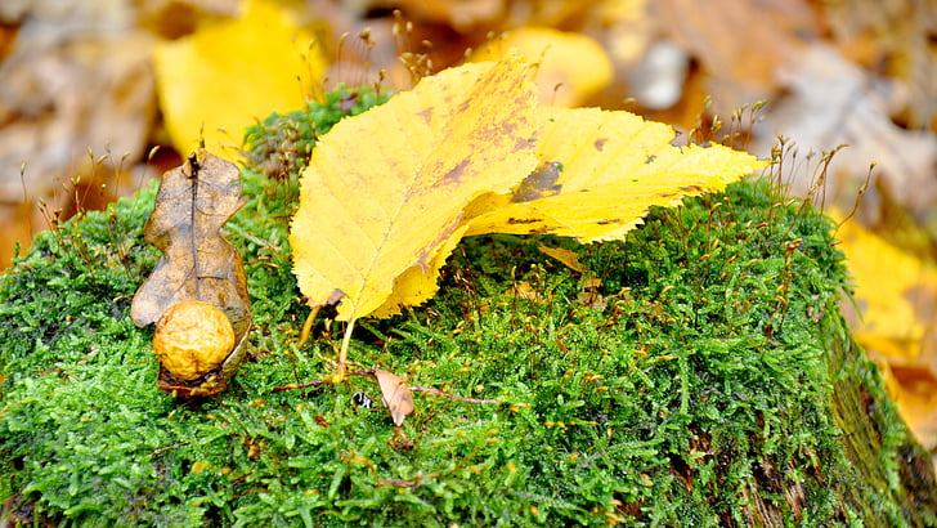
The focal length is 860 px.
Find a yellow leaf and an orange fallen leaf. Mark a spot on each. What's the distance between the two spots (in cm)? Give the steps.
Yellow leaf: pixel (605, 178), depth ≈ 19.6 cm
Orange fallen leaf: pixel (395, 396), depth ≈ 16.5 cm
Offset across the image ≈ 6.4 cm
Depth offset = 19.6 − 16.5 = 3.1 cm
Total distance = √(offset across the image² + depth offset²) = √(6.4² + 3.1²) = 7.1 cm
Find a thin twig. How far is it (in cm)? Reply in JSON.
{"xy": [451, 396], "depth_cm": 16.6}
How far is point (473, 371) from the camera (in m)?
0.177
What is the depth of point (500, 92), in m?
0.195
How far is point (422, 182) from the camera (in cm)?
18.9
